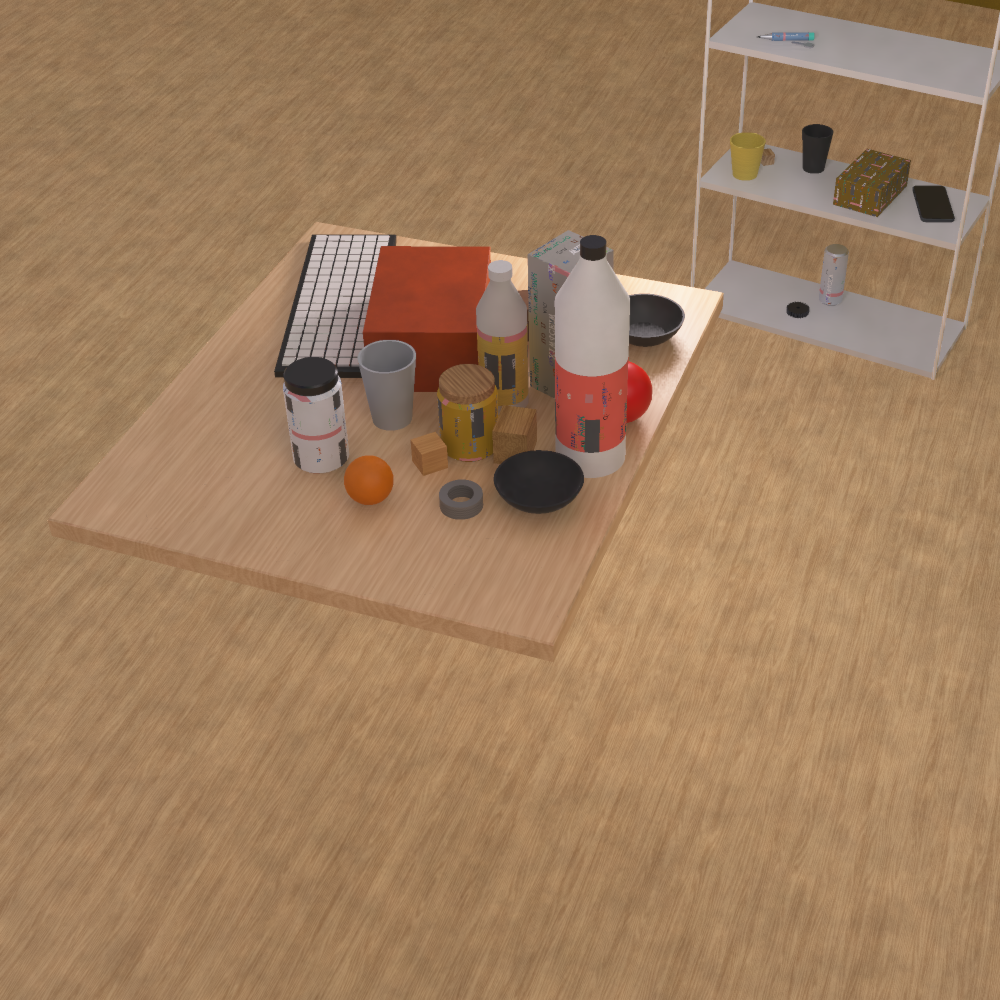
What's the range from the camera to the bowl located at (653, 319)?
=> 2.18 m
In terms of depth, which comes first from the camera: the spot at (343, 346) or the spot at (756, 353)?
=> the spot at (343, 346)
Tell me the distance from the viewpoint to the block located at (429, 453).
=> 1.92 m
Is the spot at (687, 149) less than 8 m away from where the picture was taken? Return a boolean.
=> true
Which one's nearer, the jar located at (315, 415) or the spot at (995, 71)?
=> the jar located at (315, 415)
